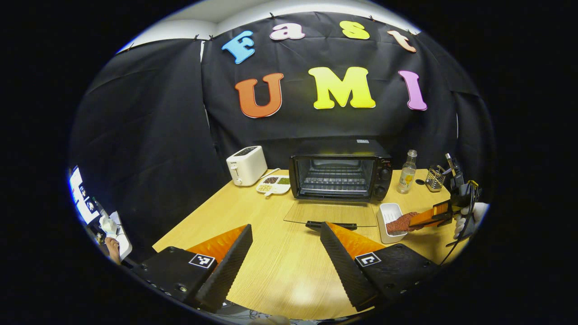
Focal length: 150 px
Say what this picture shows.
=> A two-fingered gripper is held over a table with a black oven, a white toaster and a bottle on it.
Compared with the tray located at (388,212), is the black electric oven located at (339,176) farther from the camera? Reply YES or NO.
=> YES
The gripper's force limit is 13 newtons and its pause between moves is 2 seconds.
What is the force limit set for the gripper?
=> 13 newtons
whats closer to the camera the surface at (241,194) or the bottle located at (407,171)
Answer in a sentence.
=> I'd say the bottle located at (407,171).
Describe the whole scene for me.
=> A fisheye view looks across a light table with a black oven in the middle, a white toaster on the left and a bottle and other items on the right. Black cloth hangs behind it, with big colourful letters spelling "Fast UMI". Two gripper fingers with orange parts reach in from the bottom.
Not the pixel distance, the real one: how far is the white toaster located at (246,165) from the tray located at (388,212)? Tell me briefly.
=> Roughly 58.3 cm.
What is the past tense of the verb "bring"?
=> The past tense of "bring" is "brought".
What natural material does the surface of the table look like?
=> Wood
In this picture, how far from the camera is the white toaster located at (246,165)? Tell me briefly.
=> Roughly 61.0 cm from the viewpoint.
